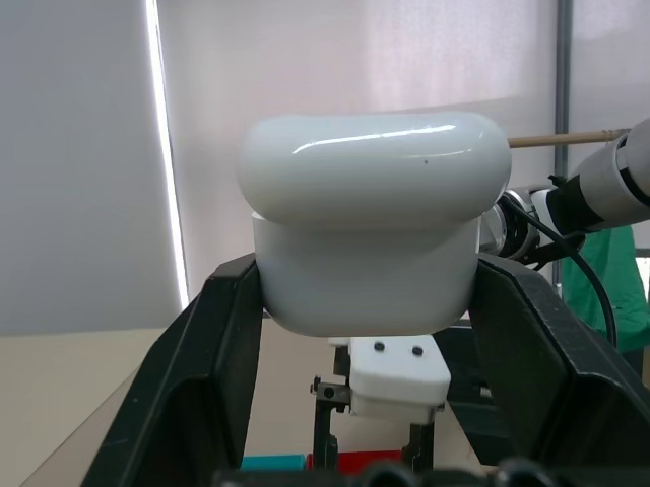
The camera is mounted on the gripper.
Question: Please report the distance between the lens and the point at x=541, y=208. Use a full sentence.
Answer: From the viewpoint of this photo, the point at x=541, y=208 is 340 mm away.

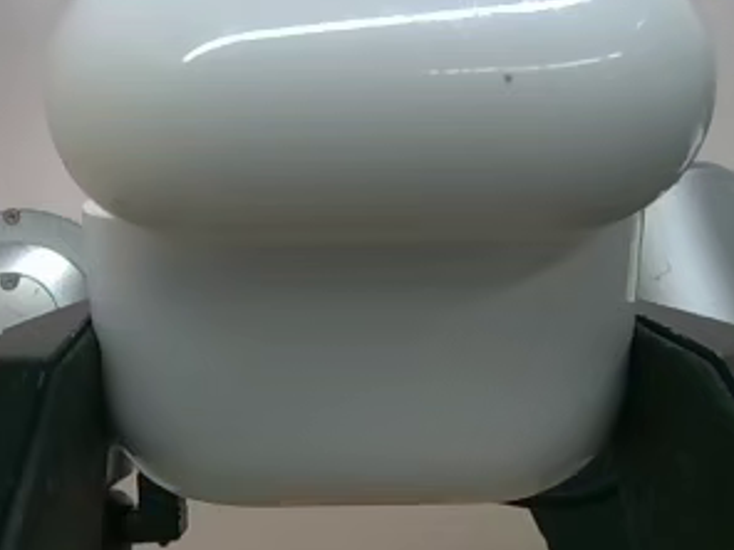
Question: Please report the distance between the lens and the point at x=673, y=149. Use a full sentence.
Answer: From the viewpoint of this photo, the point at x=673, y=149 is 74 mm away.

